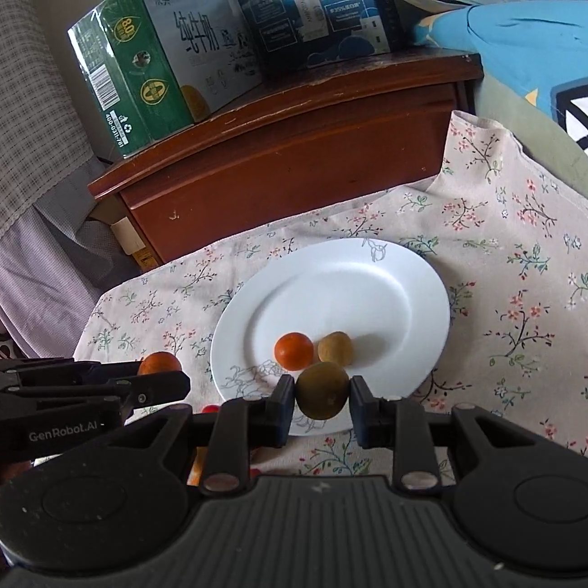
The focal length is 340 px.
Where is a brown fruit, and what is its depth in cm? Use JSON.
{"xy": [323, 384], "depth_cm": 13.7}
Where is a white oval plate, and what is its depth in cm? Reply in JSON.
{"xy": [375, 291], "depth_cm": 29.2}
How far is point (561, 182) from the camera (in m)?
0.184
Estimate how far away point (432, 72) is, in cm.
27.0
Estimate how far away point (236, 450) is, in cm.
6.9
